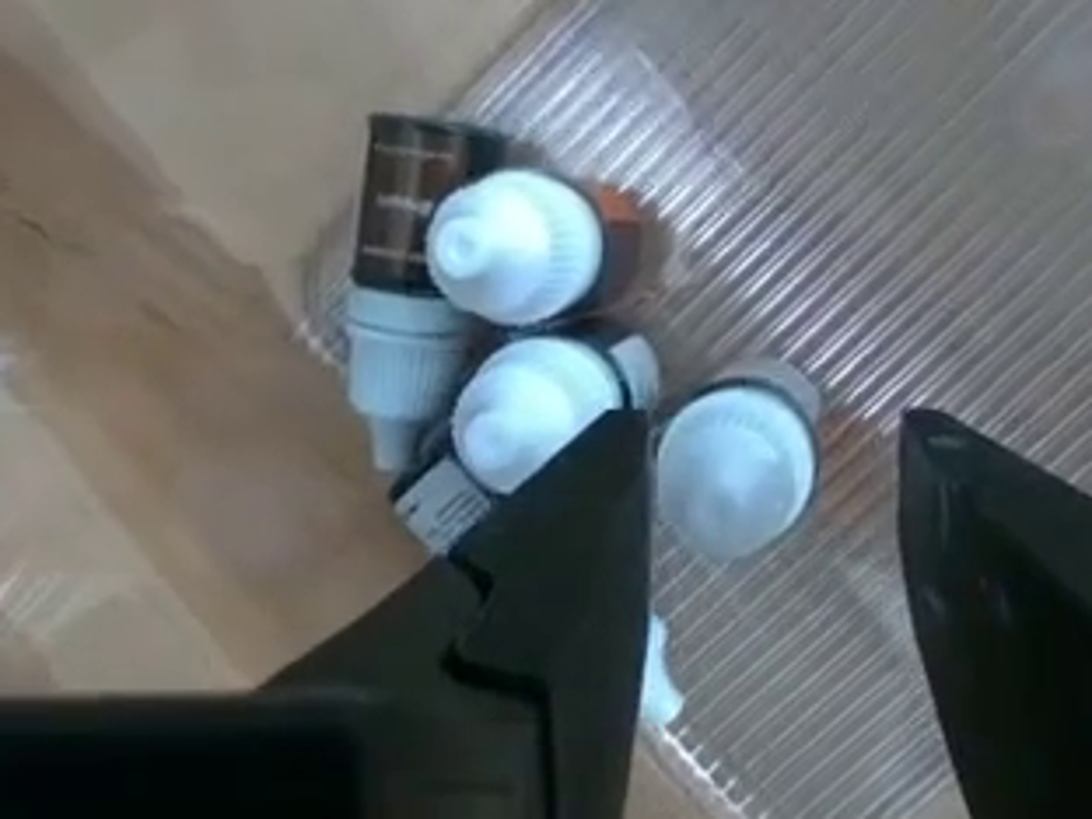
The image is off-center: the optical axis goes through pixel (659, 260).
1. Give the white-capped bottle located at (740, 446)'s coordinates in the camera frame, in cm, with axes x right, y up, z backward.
(0.8, -2.2, -13.8)
